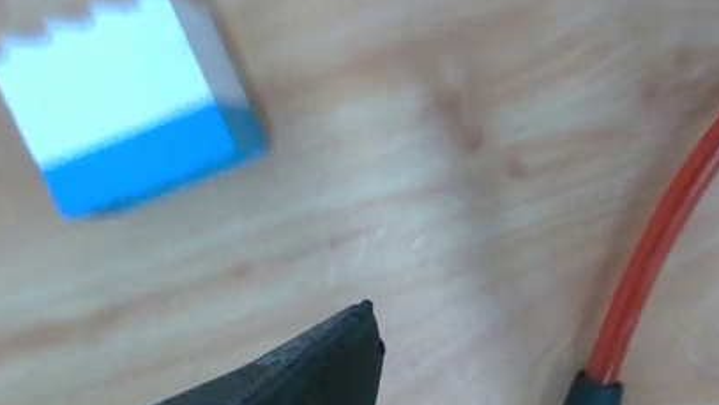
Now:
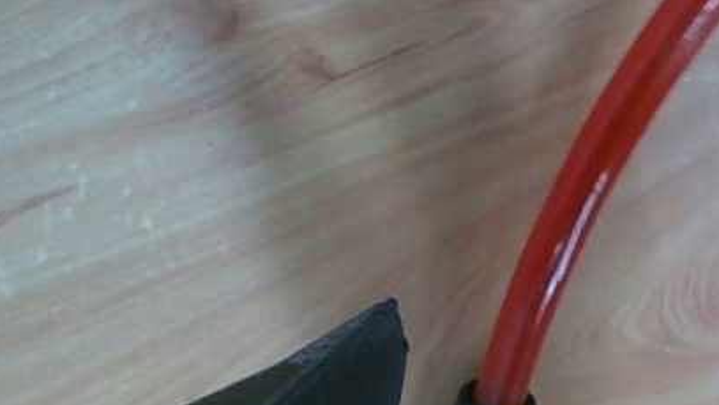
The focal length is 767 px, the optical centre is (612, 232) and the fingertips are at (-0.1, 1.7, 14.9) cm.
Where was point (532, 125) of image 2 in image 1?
[629, 209]
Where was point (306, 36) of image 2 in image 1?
[512, 153]
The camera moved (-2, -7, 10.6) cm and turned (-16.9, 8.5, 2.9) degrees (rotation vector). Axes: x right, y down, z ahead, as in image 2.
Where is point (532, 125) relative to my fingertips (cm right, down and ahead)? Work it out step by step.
Match in image 1: (629, 209)
Lens distortion: small
With the camera's turn undone = (629, 209) rotated by (16.9, -8.5, -2.9) degrees = (504, -26)
Parallax in y = -26 - 125 = -151 px
Pixels from centre = -26 - 232 = -258 px
Depth = (focal length * move down - pixels from centre * move ahead) / parallax = (767 * (-7) - (-258) * 10.6) / (-151) = (-5369 - (-2734.8)) / (-151) = -2634.2 / (-151) = 17.4 cm
Right of the camera = (x - centre x) * depth / focal length = (532 - 612) * 17.4 / 767 = -1.8 cm
Down from the camera = (y - centre y) * depth / focal length = (125 - 232) * 17.4 / 767 = -2.4 cm
From the fingertips = (right, down, depth) - fingertips = (-1.8, -2.4, 17.4) - (-0.1, 1.7, 14.9) = (-1.7, -4.1, 2.5) cm
Between the fingers? no
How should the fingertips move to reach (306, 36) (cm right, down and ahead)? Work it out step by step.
Match in image 1: (512, 153)
Lens distortion: small
With the camera's turn undone = (512, 153) rotated by (16.9, -8.5, -2.9) degrees = (369, -88)
Parallax in y = -88 - 36 = -124 px
Pixels from centre = -88 - 232 = -320 px
Depth = (focal length * move down - pixels from centre * move ahead) / parallax = (767 * (-7) - (-320) * 10.6) / (-124) = (-5369 - (-3392)) / (-124) = -1977 / (-124) = 15.9 cm
Right of the camera = (x - centre x) * depth / focal length = (306 - 612) * 15.9 / 767 = -6.3 cm
Down from the camera = (y - centre y) * depth / focal length = (36 - 232) * 15.9 / 767 = -4.1 cm
From the fingertips = (right, down, depth) - fingertips = (-6.3, -4.1, 15.9) - (-0.1, 1.7, 14.9) = (-6.2, -5.8, 1.0) cm
Between the fingers? no
